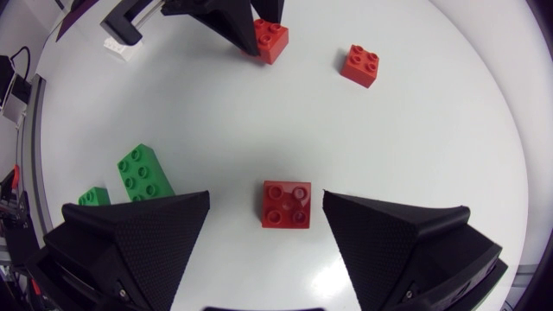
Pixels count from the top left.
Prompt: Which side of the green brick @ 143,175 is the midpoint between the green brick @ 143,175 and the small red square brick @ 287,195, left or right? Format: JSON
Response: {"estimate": "right"}

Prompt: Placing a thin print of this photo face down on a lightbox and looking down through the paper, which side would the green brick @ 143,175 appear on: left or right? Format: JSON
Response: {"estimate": "right"}

